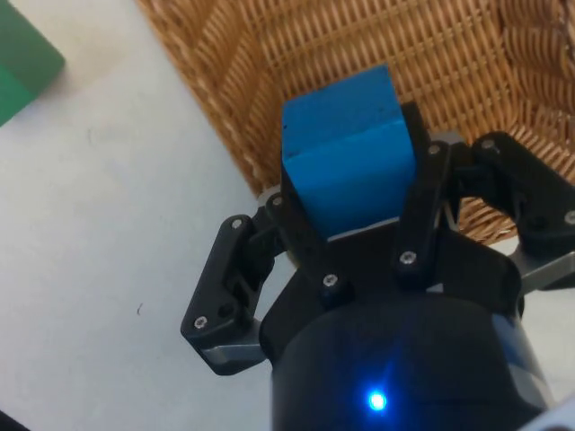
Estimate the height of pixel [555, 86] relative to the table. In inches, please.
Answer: 1.4
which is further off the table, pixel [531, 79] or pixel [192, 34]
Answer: pixel [192, 34]
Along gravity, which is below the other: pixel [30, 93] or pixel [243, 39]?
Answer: pixel [243, 39]
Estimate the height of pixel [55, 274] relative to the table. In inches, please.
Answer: 0.0
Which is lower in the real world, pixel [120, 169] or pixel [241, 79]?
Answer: pixel [120, 169]
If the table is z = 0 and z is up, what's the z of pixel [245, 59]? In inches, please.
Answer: 1.1
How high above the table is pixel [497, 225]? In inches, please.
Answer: 2.3
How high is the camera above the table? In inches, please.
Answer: 12.4
